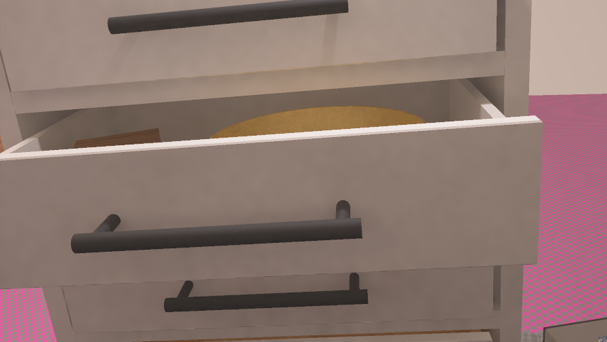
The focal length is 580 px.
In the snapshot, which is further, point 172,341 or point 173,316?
point 172,341

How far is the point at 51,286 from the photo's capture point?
1.201 feet

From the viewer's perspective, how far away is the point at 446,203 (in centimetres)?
32.8

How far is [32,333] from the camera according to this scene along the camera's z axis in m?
2.094

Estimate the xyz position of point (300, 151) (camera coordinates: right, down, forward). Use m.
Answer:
(-0.002, -0.011, 0.324)

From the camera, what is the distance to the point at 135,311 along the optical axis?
0.494m

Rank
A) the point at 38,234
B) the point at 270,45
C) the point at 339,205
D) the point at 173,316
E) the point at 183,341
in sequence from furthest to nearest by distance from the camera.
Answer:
1. the point at 183,341
2. the point at 173,316
3. the point at 270,45
4. the point at 38,234
5. the point at 339,205

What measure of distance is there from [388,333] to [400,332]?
1.3 cm

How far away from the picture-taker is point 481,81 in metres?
0.497

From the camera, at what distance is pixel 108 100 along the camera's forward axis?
447 mm

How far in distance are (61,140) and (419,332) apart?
41.2 cm

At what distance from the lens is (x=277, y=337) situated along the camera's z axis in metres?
0.651

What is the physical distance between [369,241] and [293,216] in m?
0.046

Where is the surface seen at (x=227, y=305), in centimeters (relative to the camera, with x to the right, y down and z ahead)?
(-5.8, 10.2, 44.4)

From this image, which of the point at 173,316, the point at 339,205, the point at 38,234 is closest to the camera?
the point at 339,205

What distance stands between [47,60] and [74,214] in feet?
0.468

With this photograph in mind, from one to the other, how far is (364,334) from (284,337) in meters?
0.089

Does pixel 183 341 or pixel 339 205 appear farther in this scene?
pixel 183 341

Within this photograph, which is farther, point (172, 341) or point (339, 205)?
point (172, 341)

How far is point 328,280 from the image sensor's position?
471mm

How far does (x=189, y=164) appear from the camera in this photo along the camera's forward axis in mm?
332

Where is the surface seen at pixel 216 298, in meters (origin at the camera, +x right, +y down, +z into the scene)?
(-0.067, 0.098, 0.447)

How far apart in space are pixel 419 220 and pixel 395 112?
16.6 cm
